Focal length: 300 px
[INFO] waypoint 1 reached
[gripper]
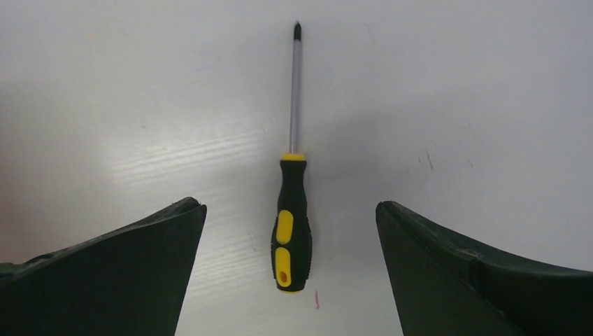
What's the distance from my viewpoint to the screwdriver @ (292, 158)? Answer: Approx. 22cm
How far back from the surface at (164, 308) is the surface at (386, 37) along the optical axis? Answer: Approx. 13cm
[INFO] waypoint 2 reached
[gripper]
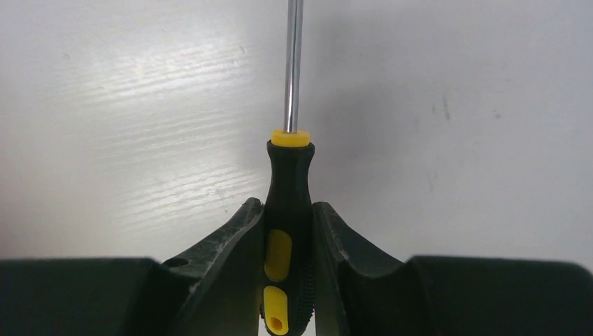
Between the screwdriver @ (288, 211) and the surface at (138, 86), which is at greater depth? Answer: The surface at (138, 86)
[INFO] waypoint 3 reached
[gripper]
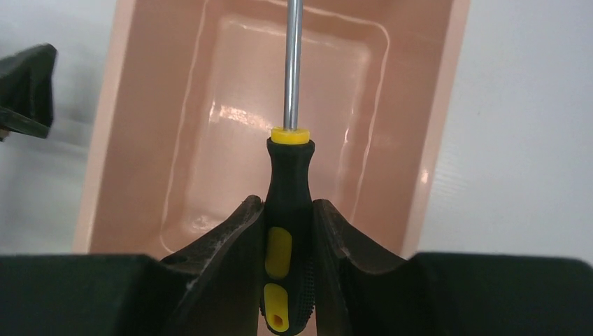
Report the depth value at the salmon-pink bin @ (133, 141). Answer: Approx. 21cm
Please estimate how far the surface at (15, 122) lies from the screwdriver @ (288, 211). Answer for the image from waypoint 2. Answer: Approx. 17cm
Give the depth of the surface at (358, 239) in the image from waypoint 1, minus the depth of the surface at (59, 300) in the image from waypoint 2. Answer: 21cm
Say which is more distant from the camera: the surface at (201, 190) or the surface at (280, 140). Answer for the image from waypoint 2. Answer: The surface at (201, 190)
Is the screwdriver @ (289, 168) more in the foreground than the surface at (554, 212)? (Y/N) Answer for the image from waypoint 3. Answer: Y
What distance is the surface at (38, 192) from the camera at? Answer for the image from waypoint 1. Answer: Approx. 22cm
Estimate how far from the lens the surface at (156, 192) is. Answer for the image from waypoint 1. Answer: Approx. 23cm
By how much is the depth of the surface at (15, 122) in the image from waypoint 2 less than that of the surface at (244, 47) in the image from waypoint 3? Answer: 14cm
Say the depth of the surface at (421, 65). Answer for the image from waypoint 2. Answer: Approx. 18cm
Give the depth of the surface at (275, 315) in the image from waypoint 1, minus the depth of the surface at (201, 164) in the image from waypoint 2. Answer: 5cm
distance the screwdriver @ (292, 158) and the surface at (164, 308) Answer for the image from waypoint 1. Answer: Approx. 14cm
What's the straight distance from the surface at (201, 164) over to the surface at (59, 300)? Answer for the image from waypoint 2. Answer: Approx. 16cm
